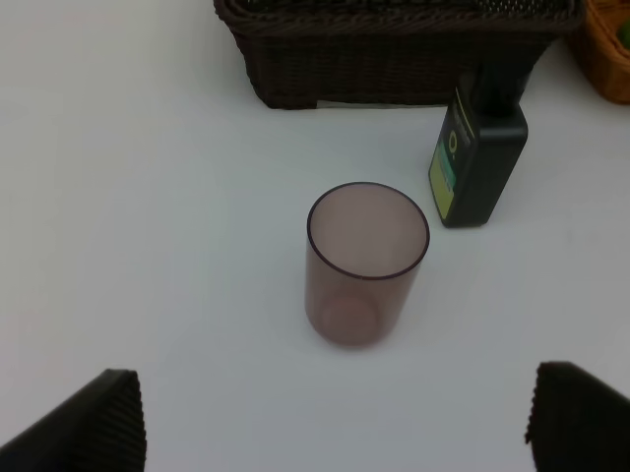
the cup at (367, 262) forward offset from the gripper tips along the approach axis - 261 mm
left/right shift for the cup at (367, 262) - 30 mm to the right
